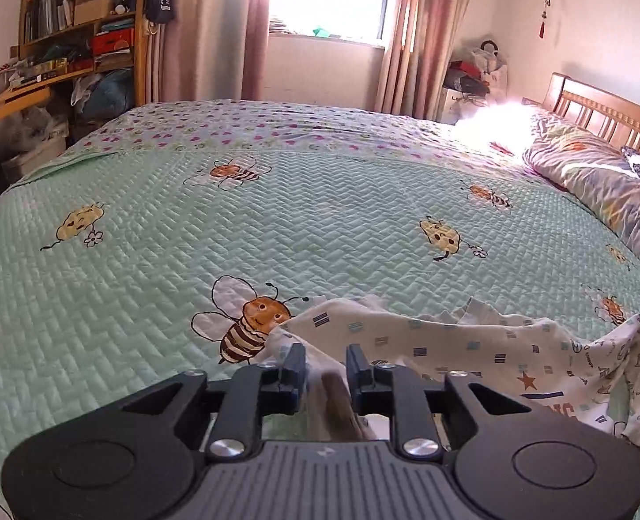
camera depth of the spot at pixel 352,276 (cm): 39.2
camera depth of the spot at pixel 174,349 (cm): 27.2
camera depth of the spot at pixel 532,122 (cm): 117.7
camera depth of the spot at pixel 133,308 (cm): 30.5
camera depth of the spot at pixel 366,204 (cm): 56.6
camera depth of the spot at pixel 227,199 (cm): 51.5
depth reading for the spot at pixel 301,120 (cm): 107.6
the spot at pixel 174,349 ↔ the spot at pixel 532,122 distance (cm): 158.7
